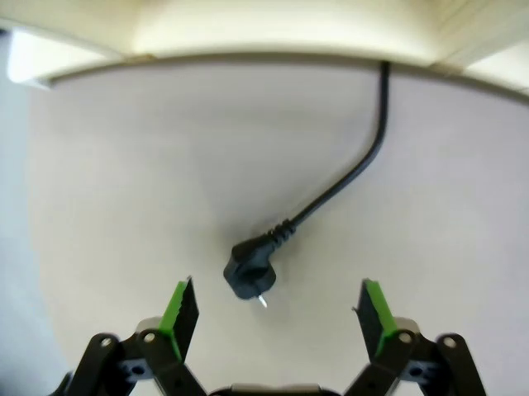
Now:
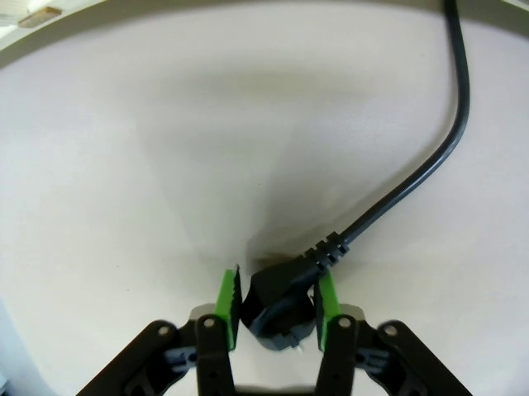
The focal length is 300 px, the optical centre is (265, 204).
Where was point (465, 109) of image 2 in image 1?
[383, 133]
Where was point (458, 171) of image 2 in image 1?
[378, 177]
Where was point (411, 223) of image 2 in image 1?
[344, 212]
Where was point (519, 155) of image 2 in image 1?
[431, 168]
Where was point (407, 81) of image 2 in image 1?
[343, 116]
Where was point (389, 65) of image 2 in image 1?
[332, 106]
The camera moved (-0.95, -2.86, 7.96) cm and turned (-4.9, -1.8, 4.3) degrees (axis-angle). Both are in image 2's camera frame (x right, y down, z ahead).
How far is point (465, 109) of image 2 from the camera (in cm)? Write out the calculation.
Match in image 1: (383, 133)
Lens distortion: too large to triangulate
Estimated depth ≈ 12.1 cm
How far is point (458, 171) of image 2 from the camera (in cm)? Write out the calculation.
Match in image 1: (378, 177)
Lens distortion: too large to triangulate
Estimated depth ≈ 13.4 cm
